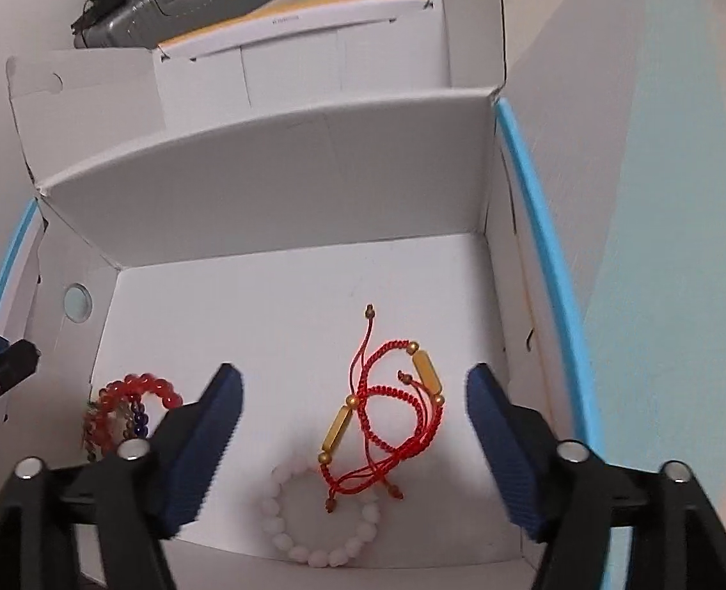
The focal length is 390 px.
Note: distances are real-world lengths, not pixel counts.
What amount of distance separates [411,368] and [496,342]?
0.056 m

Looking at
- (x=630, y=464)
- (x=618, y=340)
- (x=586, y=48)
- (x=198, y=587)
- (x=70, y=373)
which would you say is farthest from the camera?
(x=586, y=48)

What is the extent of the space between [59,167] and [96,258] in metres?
0.089

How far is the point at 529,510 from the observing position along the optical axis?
65mm

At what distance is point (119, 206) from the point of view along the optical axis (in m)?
0.248

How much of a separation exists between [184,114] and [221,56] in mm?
85

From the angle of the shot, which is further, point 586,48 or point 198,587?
point 586,48

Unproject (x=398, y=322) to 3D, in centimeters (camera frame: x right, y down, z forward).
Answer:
(2.3, 1.8, 25.5)

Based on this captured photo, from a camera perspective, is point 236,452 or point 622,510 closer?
point 622,510

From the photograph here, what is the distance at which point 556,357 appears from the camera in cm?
12.9

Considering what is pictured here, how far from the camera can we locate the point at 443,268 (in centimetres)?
26.8

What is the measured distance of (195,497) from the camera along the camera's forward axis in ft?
0.235

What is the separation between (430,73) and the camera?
0.365 metres

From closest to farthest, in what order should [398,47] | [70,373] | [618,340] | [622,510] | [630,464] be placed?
[622,510]
[630,464]
[618,340]
[70,373]
[398,47]

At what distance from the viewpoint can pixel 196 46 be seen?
1.177 feet

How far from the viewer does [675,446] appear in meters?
0.178

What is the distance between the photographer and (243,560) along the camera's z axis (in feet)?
0.610

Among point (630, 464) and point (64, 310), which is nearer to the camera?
point (630, 464)

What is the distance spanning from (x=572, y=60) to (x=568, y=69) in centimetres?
3.2

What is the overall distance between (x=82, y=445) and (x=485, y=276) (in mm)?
346

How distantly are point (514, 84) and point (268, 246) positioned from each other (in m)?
0.317

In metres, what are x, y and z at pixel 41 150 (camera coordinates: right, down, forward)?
(-0.259, -0.112, 0.223)

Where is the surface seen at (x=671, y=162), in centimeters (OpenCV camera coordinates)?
(30.4, -12.4, 28.2)
